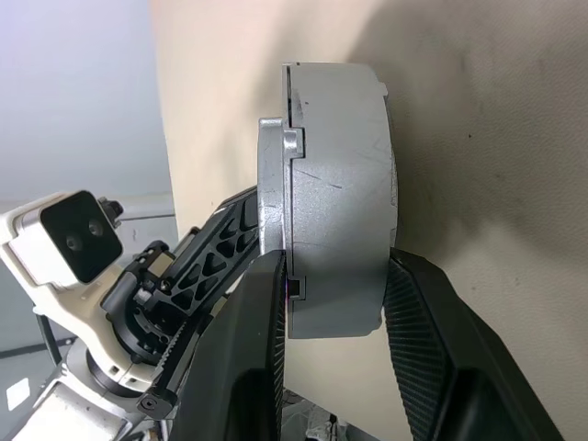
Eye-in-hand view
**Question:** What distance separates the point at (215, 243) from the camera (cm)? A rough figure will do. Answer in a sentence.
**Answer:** In camera coordinates, the point at (215, 243) has a depth of 15 centimeters.

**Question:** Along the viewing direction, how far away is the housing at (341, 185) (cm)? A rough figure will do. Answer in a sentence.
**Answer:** From the lens, the housing at (341, 185) is about 8 centimeters away.

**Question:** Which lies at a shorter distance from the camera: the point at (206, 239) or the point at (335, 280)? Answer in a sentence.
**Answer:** Looking at the point at (206, 239) and the point at (335, 280), the camera sits closer to the point at (335, 280).

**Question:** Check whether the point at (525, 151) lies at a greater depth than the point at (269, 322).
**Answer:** yep

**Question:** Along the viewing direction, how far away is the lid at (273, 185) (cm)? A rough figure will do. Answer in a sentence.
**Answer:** Looking through the camera, the lid at (273, 185) is about 10 centimeters away.

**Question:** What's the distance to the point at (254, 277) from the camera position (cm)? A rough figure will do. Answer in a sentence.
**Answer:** The distance between the camera and the point at (254, 277) comes out to 8 centimeters.

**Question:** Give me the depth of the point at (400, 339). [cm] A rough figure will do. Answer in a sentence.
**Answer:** The distance between the camera and the point at (400, 339) comes out to 8 centimeters.

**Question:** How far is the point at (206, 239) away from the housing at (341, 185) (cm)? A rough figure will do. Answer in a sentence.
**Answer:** The distance separating the point at (206, 239) and the housing at (341, 185) is roughly 8 centimeters.

